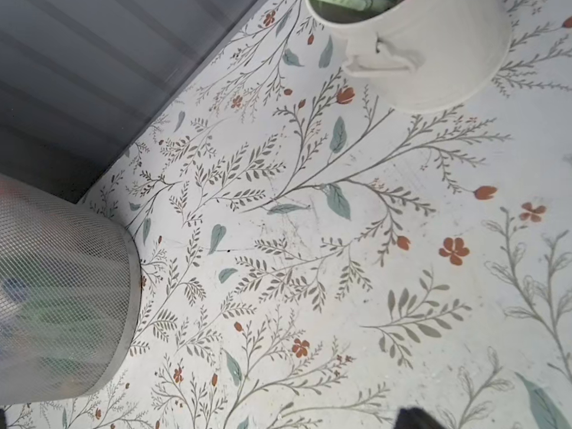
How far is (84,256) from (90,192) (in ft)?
0.692

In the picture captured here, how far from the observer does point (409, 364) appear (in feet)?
0.932

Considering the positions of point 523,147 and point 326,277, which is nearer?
point 523,147

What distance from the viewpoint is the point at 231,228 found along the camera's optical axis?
15.51 inches

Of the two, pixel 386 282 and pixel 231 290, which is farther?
pixel 231 290

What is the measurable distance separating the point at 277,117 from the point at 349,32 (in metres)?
0.167

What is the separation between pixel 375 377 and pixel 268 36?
0.327 m

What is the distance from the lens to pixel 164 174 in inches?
18.59

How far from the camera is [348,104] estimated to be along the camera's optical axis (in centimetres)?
35.8

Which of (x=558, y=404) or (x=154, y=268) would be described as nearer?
(x=558, y=404)

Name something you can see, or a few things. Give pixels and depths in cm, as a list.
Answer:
- table (201,415): 35.6 cm

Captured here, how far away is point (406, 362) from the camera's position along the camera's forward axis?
285mm

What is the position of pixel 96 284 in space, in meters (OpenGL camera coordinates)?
(-0.201, -0.069, -0.390)

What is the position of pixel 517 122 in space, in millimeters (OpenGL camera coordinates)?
(142, 56, -289)

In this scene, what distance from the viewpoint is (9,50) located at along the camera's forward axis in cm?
39.2

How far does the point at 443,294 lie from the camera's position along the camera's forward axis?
285mm

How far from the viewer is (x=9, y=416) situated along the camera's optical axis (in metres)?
0.534

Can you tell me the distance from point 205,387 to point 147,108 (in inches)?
14.26
